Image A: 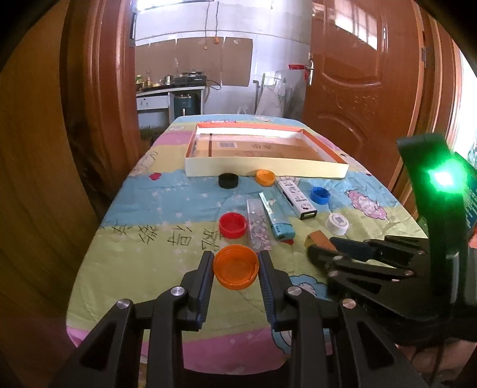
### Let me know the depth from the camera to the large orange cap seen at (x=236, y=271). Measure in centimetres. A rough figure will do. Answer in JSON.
{"answer_cm": 12}

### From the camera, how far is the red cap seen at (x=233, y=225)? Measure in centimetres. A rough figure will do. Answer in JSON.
{"answer_cm": 20}

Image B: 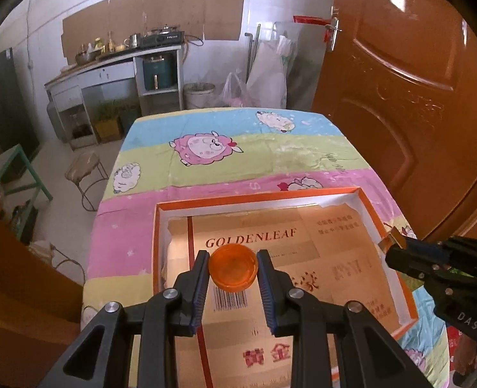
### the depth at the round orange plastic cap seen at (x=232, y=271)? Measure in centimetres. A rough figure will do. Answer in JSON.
{"answer_cm": 11}

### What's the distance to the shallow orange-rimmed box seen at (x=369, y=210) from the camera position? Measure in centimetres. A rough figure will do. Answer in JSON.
{"answer_cm": 25}

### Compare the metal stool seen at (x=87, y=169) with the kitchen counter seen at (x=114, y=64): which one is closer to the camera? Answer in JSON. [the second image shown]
{"answer": "metal stool"}

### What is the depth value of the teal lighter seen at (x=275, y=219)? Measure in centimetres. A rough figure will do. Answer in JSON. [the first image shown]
{"answer_cm": 21}

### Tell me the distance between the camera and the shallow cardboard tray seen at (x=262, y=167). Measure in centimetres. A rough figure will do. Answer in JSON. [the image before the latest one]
{"answer_cm": 29}

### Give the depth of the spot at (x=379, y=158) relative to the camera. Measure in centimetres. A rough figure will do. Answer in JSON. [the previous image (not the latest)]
{"answer_cm": 55}

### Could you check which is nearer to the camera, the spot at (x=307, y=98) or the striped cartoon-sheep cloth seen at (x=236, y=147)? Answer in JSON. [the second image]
{"answer": "striped cartoon-sheep cloth seen at (x=236, y=147)"}

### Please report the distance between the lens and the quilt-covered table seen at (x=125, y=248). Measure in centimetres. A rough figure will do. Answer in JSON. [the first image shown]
{"answer_cm": 17}

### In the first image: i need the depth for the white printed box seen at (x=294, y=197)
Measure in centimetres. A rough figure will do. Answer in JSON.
{"answer_cm": 24}

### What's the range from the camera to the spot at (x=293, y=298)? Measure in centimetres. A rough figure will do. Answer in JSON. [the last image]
{"answer_cm": 7}

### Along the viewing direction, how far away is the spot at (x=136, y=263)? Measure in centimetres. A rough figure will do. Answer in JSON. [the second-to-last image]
{"answer_cm": 15}

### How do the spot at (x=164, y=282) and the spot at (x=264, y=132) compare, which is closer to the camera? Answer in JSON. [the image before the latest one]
{"answer": "spot at (x=164, y=282)"}

